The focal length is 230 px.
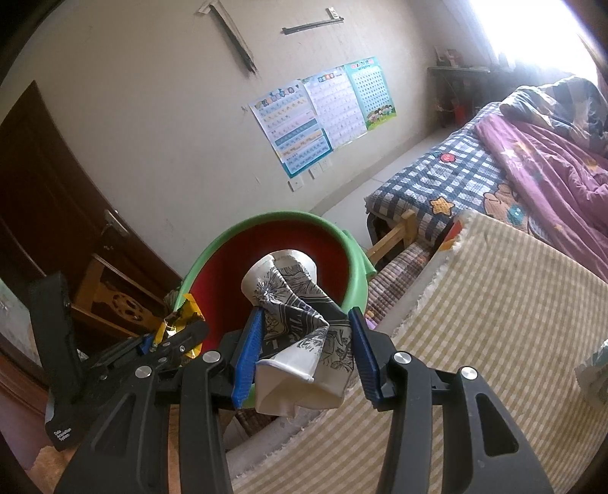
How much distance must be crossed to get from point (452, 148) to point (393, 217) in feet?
1.807

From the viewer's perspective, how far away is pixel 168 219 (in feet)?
3.976

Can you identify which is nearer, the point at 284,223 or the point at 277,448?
the point at 277,448

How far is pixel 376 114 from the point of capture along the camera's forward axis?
5.193 ft

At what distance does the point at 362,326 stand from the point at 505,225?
0.864 ft

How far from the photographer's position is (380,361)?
0.248 feet

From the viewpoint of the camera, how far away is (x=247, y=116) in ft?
3.831

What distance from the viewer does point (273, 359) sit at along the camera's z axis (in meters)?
0.093

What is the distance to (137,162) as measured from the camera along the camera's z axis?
3.151 ft

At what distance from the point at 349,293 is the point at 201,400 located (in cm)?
15.1

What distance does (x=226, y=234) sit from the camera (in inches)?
12.54

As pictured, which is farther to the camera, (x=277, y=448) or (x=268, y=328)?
(x=277, y=448)

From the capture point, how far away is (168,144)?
1.015 metres

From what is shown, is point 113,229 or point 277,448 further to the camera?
point 113,229

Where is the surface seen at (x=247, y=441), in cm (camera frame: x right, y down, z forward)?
(-5.8, 19.0, 17.9)

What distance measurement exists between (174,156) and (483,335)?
1415 mm

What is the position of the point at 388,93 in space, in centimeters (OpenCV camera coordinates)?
(70.3, -137.2, 153.2)
